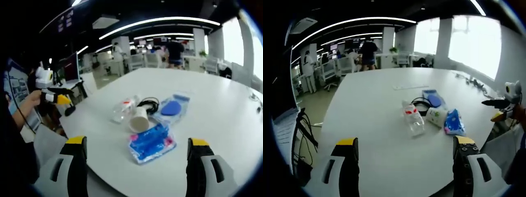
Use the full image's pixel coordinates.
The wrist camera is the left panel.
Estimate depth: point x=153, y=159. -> ~20.2 cm
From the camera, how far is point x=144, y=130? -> ~29.0 cm
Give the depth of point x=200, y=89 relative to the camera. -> ~47.7 cm
